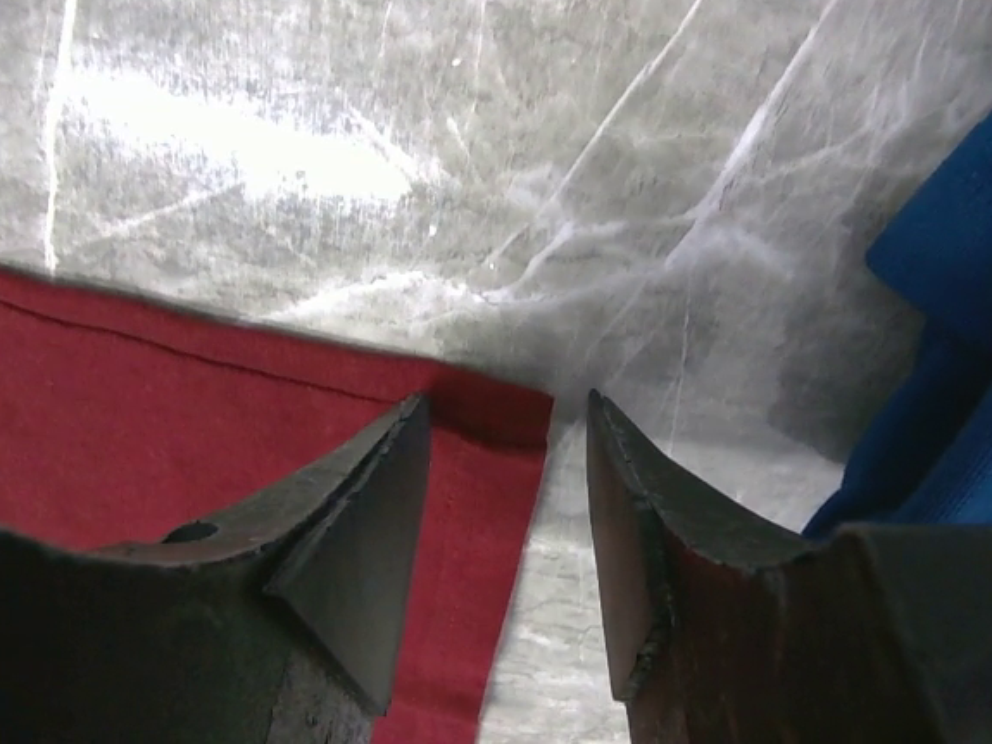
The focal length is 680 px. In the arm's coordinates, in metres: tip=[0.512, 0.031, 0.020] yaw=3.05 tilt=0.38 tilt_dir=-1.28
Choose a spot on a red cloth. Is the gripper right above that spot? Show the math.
Red cloth: at (123, 416)
Spot straight below the gripper: (508, 402)
Offset right in the picture ≈ -0.100 m
Offset up in the picture ≈ -0.015 m
Picture right, in the arm's axes = (cos(yaw), sin(yaw)) = (cos(3.05), sin(3.05)) = (-0.996, 0.091)
Picture up, in the arm's axes = (-sin(yaw), cos(yaw)) = (-0.091, -0.996)
Move = offset right × picture right + offset up × picture up = -0.100 × (-0.996, 0.091) + (-0.015) × (-0.091, -0.996) = (0.101, 0.006) m
Target = tip + move = (0.512, 0.031) + (0.101, 0.006) = (0.613, 0.037) m
Length of the move = √(0.101² + 0.006²) = 0.101 m
Lined up (within 0.02 m)? 0.101 ≥ 0.02, so no
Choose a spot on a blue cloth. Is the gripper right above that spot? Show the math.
Blue cloth: at (966, 446)
Spot straight below the gripper: (508, 402)
Offset right in the picture ≈ 0.076 m
Offset up in the picture ≈ 0.025 m, ignoring height (the point only appears below the landing spot because of the viewpoint)
Picture right, in the arm's axes = (cos(yaw), sin(yaw)) = (cos(3.05), sin(3.05)) = (-0.996, 0.091)
Picture up, in the arm's axes = (-sin(yaw), cos(yaw)) = (-0.091, -0.996)
Move = offset right × picture right + offset up × picture up = 0.076 × (-0.996, 0.091) + 0.025 × (-0.091, -0.996) = (-0.078, -0.018) m
Target = tip + move = (0.512, 0.031) + (-0.078, -0.018) = (0.434, 0.013) m
Length of the move = √((-0.078)² + (-0.018)²) = 0.080 m
Lined up (within 0.02 m)? 0.080 ≥ 0.02, so no
